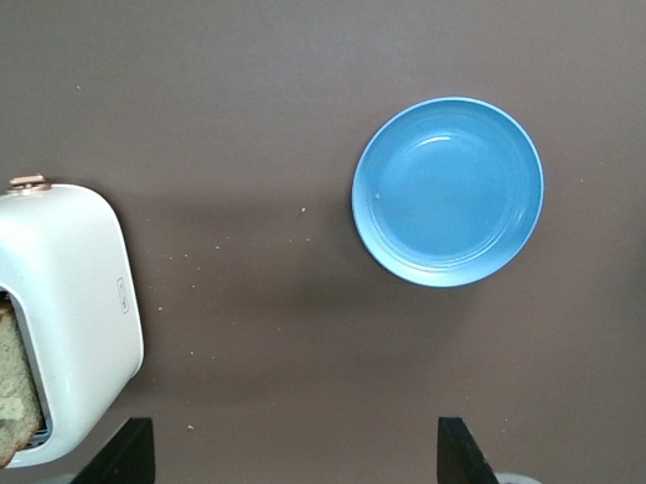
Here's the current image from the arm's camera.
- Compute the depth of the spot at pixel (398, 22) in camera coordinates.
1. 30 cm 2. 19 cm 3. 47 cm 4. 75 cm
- 3
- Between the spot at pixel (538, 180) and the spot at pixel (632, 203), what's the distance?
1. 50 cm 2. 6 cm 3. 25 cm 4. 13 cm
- 4
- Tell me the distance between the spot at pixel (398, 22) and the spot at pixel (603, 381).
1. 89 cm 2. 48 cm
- 2
